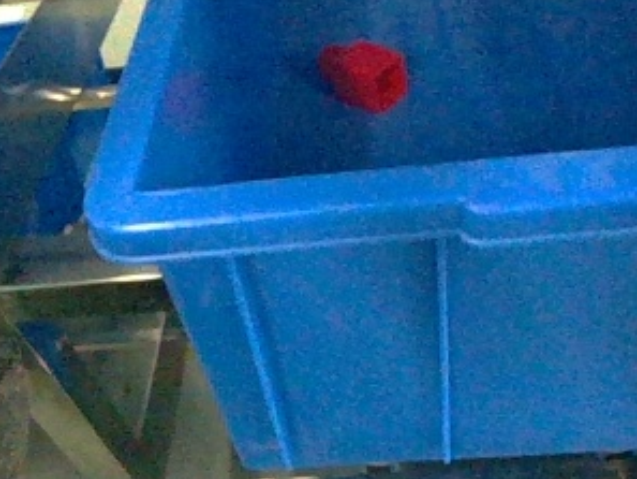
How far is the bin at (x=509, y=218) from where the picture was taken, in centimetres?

Approximately 24.1 cm.

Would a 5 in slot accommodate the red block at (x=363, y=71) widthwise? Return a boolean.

True

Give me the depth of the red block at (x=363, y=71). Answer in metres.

Roughly 0.559 m from the viewpoint.

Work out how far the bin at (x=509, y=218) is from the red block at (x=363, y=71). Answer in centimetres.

~32.9 cm

